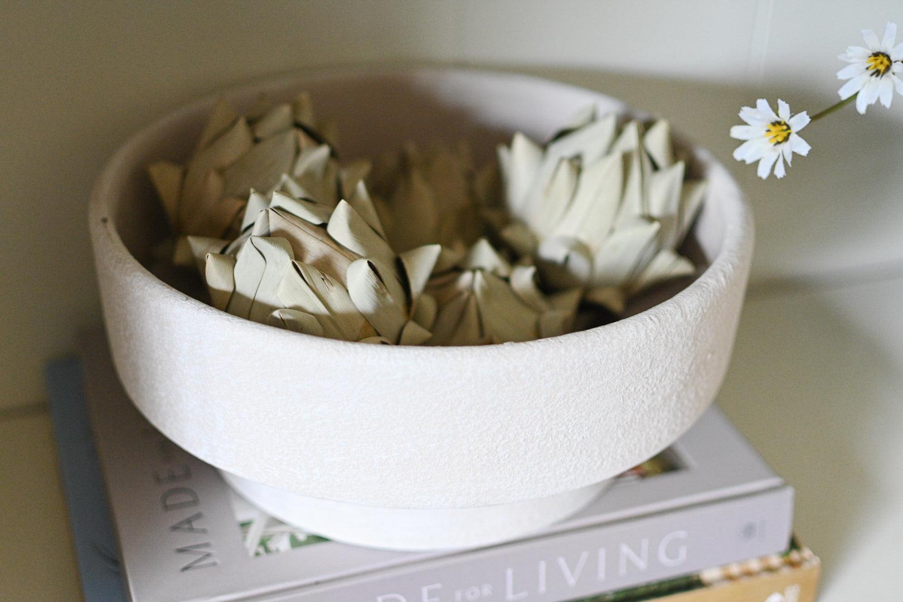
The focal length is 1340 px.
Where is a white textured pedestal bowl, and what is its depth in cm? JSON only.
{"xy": [411, 389], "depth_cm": 53.5}
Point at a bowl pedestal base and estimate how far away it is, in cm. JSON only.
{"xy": [413, 520], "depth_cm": 61.9}
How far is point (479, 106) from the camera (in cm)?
77.7
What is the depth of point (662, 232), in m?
0.679
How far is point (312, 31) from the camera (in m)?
0.756
